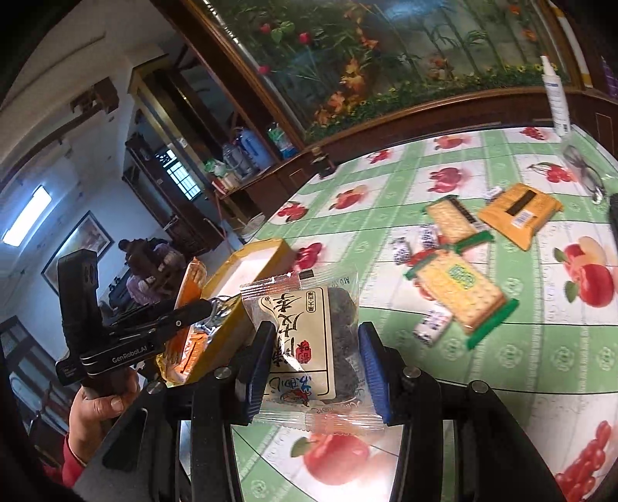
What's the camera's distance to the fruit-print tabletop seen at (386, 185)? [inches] 17.0
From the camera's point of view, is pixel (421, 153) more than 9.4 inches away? Yes.
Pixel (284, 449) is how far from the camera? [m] 0.172
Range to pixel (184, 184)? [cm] 409.2
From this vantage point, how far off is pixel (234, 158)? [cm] 164.8
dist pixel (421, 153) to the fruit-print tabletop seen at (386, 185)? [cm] 14.2
